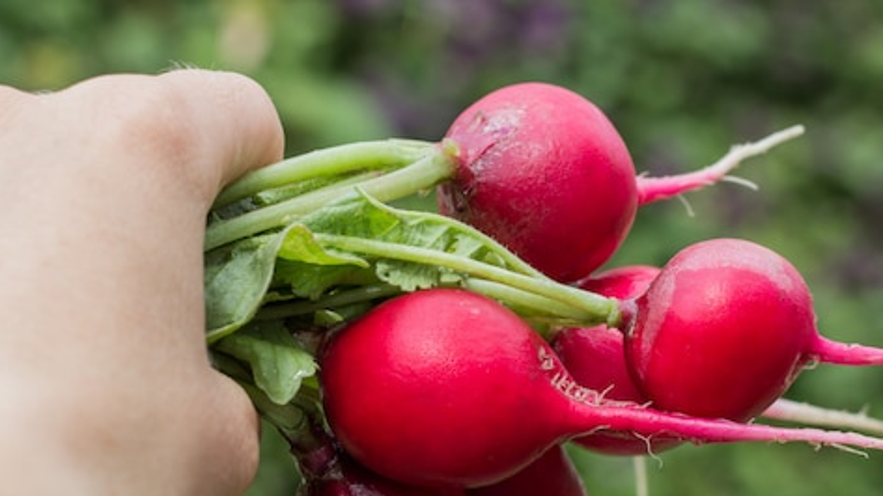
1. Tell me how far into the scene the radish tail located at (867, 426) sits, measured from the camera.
Approx. 0.441 metres.
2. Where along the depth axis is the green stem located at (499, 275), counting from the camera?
Approx. 0.381 metres.
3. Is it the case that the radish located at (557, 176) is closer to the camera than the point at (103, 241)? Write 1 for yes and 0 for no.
0
